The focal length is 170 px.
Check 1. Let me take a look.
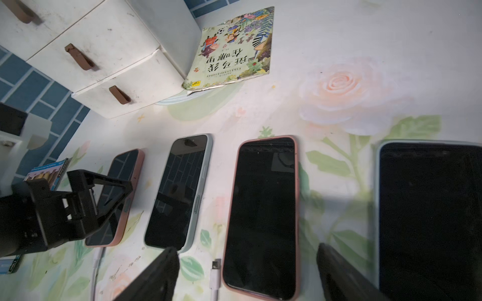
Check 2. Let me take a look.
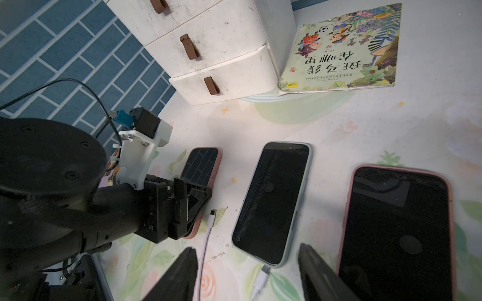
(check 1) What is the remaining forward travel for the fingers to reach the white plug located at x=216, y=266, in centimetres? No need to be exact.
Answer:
5 cm.
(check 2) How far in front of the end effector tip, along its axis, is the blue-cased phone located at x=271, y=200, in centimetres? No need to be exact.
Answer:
11 cm.
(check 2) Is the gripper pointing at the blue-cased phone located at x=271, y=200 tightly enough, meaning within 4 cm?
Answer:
Nope.
